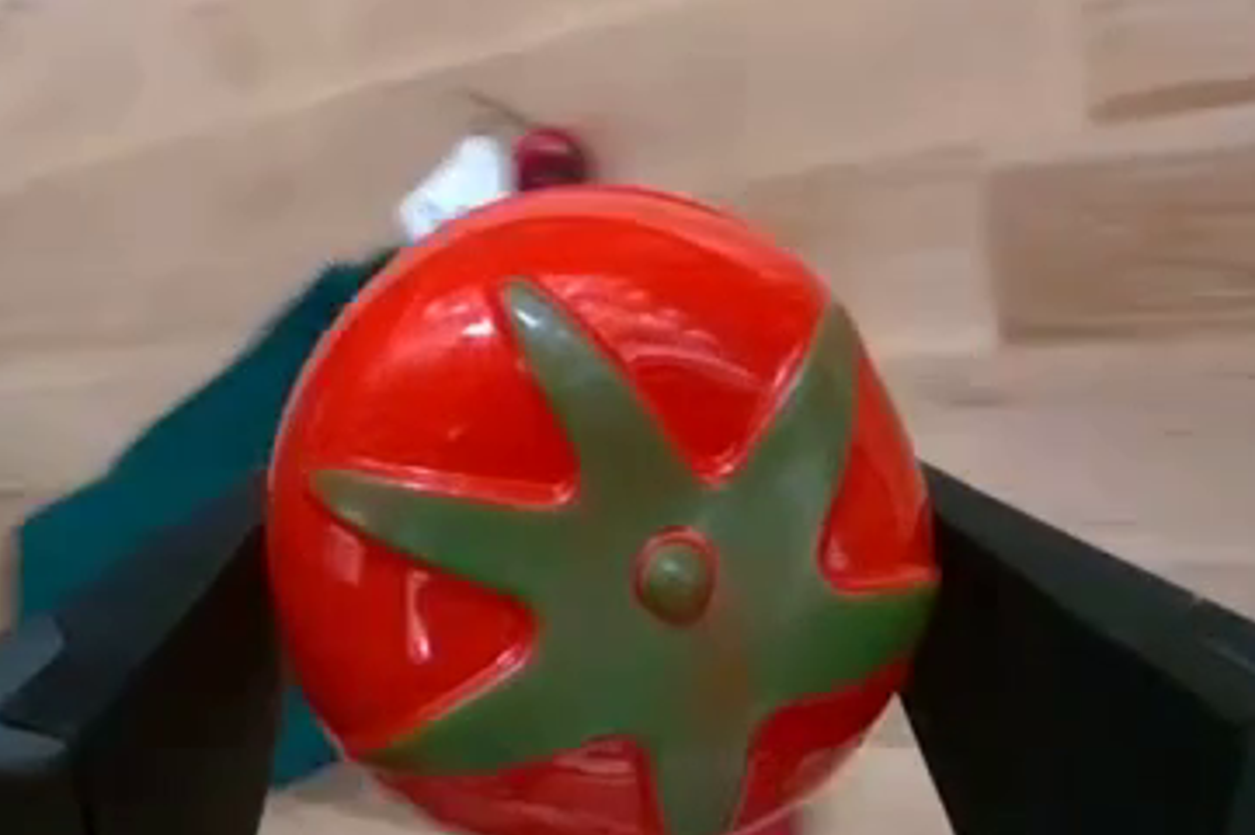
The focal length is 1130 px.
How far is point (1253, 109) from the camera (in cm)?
21.4
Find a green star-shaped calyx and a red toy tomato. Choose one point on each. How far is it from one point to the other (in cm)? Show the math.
Green star-shaped calyx: at (672, 568), depth ≈ 7.6 cm
Red toy tomato: at (592, 523), depth ≈ 7.7 cm
Offset in the image plane ≈ 0.6 cm
Depth offset = 7.7 − 7.6 = 0.1 cm
Straight-line distance = √(offset in the image plane² + depth offset²) = √(0.6² + 0.1²) = 0.6 cm
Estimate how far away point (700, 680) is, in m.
0.078
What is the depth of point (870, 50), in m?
0.256
